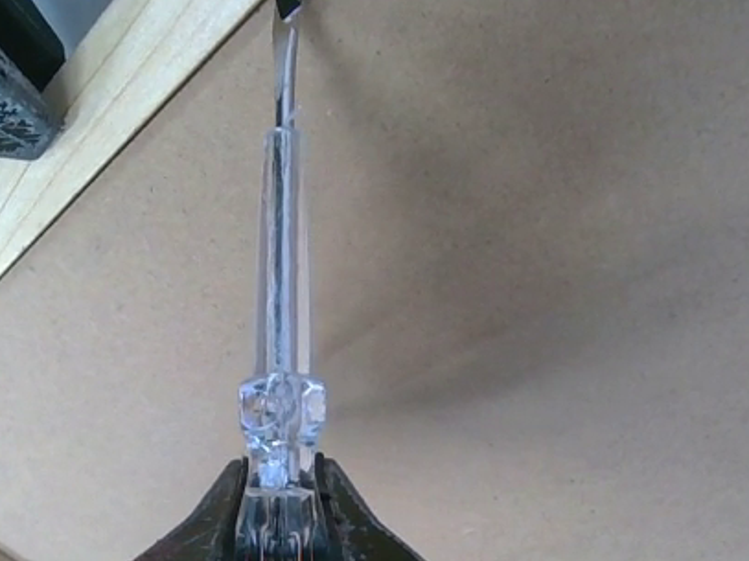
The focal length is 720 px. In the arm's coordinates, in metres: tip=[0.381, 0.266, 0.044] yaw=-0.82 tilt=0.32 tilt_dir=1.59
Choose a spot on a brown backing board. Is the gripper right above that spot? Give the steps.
Brown backing board: pixel (600, 149)
Where the gripper would land: (309, 408)
Error right in the image ≈ 0.046 m
Error up in the image ≈ 0.067 m
Image right, in the arm's axes = (cos(yaw), sin(yaw)) = (cos(-0.82), sin(-0.82)) = (0.682, -0.731)
Image up, in the arm's axes = (-sin(yaw), cos(yaw)) = (0.731, 0.682)
Move = error right × image right + error up × image up = 0.046 × (0.682, -0.731) + 0.067 × (0.731, 0.682) = (0.080, 0.012) m
Target = tip + move = (0.381, 0.266) + (0.080, 0.012) = (0.461, 0.278) m
Length of the move = √(0.080² + 0.012²) = 0.081 m
Lined up (within 0.02 m)? 0.081 ≥ 0.02, so no
